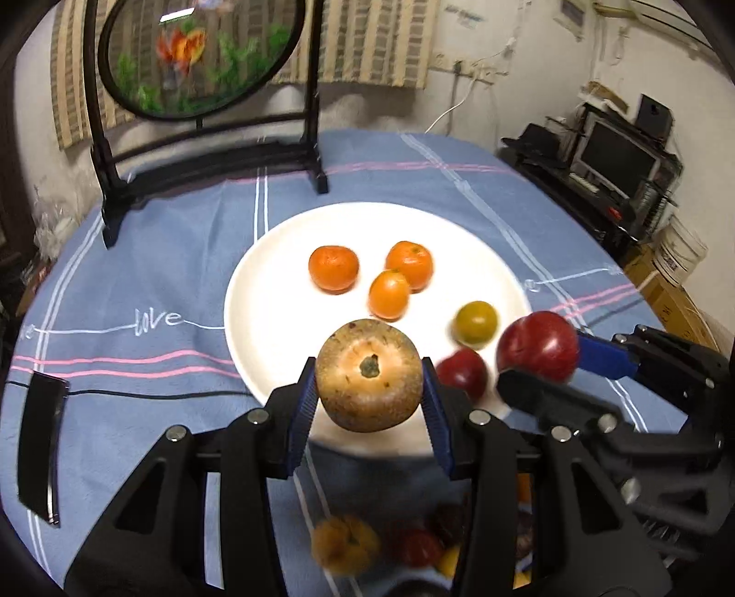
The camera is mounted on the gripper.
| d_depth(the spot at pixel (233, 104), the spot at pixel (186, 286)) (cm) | 6.1 |
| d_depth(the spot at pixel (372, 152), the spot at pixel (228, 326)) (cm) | 29.4 |
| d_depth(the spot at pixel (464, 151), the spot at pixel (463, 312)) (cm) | 32.7 |
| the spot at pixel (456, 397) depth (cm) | 8.9 |
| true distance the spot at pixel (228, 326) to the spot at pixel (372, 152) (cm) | 41.9 |
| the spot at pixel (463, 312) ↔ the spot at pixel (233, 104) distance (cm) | 39.1 |
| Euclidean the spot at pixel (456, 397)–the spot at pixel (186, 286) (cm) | 26.0 |
